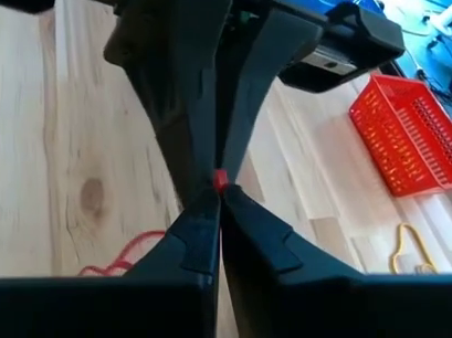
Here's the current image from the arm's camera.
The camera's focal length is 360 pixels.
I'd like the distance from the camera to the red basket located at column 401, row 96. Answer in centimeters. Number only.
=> 48.1
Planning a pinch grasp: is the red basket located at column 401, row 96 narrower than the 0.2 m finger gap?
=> Yes
